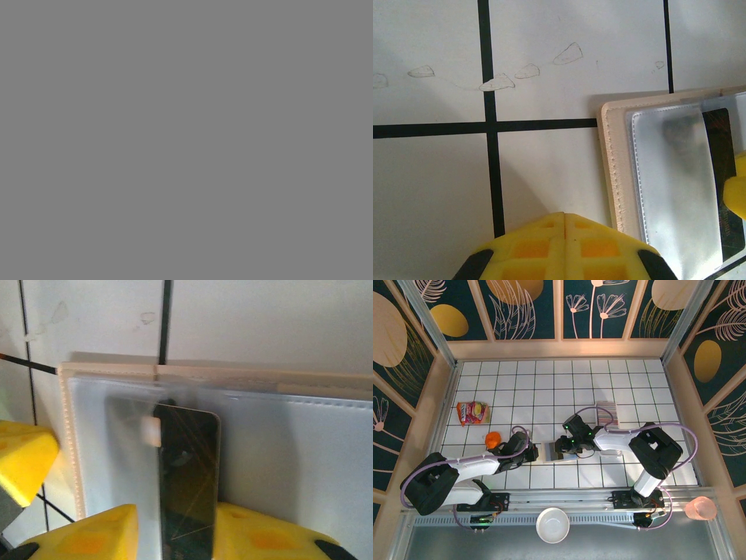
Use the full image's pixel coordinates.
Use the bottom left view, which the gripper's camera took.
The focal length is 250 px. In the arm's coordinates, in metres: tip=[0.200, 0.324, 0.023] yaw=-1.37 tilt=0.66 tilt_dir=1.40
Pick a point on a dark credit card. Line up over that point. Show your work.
Dark credit card: pixel (188, 471)
Spot straight below the gripper: (176, 515)
Error right in the picture ~ 0.006 m
Error up in the picture ~ 0.019 m
Picture right, in the arm's axes = (cos(yaw), sin(yaw)) = (cos(-1.37), sin(-1.37)) = (0.199, -0.980)
Picture up, in the arm's axes = (-sin(yaw), cos(yaw)) = (0.980, 0.199)
Move = error right * picture right + error up * picture up = 0.006 * (0.199, -0.980) + 0.019 * (0.980, 0.199) = (0.020, -0.002) m
Target = tip + move = (0.200, 0.324) + (0.020, -0.002) = (0.220, 0.322) m
Distance to move = sqrt(0.020**2 + (-0.002)**2) = 0.02010 m
Already lined up (within 0.02 m)? 0.02010 >= 0.02, so no
